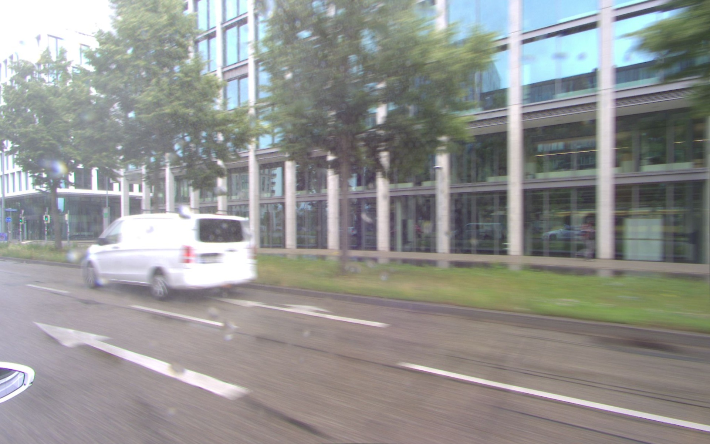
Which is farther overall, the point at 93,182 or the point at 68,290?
the point at 93,182

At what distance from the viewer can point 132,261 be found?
329 inches

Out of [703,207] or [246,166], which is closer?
[703,207]

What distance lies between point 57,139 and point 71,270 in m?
9.29

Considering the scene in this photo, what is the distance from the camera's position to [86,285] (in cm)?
988

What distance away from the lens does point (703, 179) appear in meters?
15.7

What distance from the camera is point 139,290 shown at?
8.71 metres

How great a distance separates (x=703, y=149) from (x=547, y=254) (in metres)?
8.15

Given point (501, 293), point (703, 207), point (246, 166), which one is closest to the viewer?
point (501, 293)

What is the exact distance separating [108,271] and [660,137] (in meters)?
36.1

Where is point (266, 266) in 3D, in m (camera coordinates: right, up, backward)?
(-2.07, -0.85, -8.49)

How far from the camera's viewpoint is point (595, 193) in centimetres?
1797

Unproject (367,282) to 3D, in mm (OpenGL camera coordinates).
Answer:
(321, -1376, -9764)

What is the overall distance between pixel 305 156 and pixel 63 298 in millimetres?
6888

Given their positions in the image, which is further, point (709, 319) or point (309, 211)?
point (309, 211)

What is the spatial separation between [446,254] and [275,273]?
11067 mm

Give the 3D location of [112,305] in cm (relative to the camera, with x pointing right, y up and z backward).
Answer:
(-478, -146, -716)

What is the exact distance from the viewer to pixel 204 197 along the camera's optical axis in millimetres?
34282

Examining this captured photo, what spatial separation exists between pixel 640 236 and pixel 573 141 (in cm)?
536

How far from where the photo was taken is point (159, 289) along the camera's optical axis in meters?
9.14

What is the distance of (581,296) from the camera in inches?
314

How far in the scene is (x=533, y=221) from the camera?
1943cm

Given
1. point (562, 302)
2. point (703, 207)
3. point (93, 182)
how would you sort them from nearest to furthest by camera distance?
1. point (562, 302)
2. point (703, 207)
3. point (93, 182)
